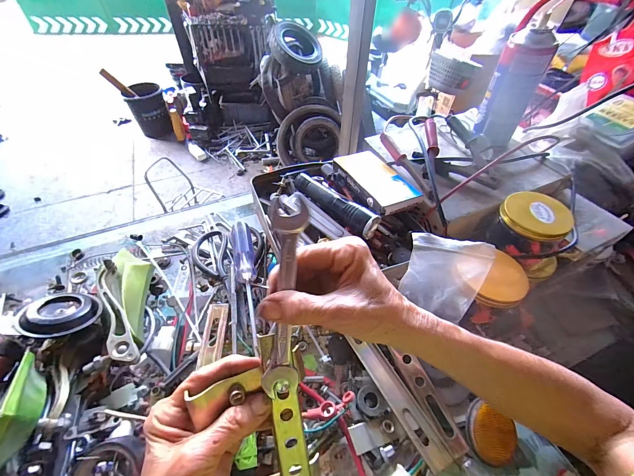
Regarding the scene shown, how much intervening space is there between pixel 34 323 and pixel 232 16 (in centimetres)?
259.9

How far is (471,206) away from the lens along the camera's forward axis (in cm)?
41.1

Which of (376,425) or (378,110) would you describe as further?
(378,110)

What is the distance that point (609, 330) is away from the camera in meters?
0.496

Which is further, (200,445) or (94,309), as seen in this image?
(94,309)

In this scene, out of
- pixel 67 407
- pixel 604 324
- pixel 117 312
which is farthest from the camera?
pixel 604 324

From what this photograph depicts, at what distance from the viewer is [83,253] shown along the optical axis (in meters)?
0.417

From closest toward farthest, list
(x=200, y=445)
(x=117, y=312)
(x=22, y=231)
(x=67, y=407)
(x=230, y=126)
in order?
(x=200, y=445) → (x=67, y=407) → (x=117, y=312) → (x=22, y=231) → (x=230, y=126)

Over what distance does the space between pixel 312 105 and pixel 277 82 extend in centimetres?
34.0

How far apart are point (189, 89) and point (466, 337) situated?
2864mm

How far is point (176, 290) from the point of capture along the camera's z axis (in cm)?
38.5

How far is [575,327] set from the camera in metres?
0.492

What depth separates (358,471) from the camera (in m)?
0.258

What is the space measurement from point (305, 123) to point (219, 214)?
1.858m

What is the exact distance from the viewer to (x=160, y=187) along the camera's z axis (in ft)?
6.659

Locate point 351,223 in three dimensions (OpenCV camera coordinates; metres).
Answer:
(0.047, -0.019, 0.376)

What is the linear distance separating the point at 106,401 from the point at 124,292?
0.366 ft

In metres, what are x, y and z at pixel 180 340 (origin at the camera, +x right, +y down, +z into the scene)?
(-0.163, 0.123, 0.338)

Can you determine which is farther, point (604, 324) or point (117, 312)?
point (604, 324)

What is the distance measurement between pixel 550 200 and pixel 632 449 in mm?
282

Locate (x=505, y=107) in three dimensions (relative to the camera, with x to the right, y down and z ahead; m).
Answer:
(0.301, -0.208, 0.449)

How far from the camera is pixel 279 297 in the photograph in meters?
0.198

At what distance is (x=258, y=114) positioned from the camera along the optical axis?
249.8cm
